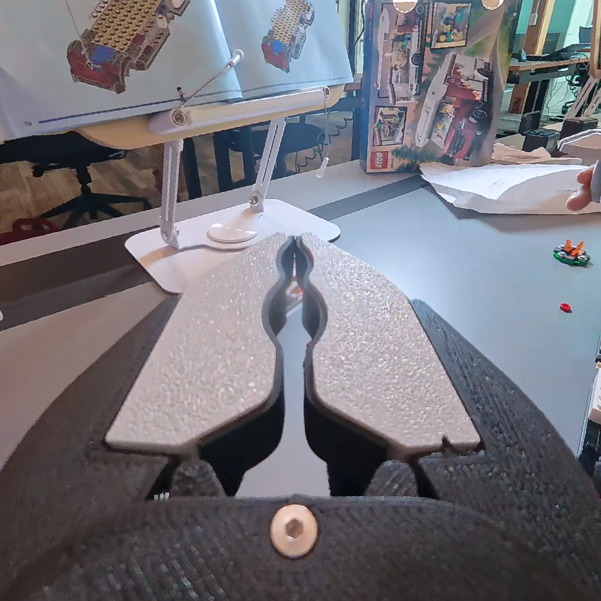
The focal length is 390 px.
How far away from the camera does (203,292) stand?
0.319ft

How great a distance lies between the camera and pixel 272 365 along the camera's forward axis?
0.08 metres

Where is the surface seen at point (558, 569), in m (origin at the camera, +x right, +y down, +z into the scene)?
(0.032, 0.034, 0.053)

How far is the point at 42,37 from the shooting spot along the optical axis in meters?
0.23

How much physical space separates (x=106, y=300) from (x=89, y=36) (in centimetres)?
21.9

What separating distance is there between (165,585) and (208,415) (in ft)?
0.08

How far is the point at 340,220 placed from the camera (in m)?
0.51

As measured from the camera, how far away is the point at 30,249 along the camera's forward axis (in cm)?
45.8

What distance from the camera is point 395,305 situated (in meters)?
0.10

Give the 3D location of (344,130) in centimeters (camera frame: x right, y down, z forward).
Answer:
(43.2, -173.2, 378.8)

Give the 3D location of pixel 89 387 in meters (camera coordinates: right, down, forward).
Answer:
(-0.039, 0.016, 0.074)

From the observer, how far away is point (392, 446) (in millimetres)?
67

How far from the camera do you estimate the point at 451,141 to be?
2.129ft

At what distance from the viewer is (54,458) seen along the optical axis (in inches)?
2.50

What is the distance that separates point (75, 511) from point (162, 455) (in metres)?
0.01
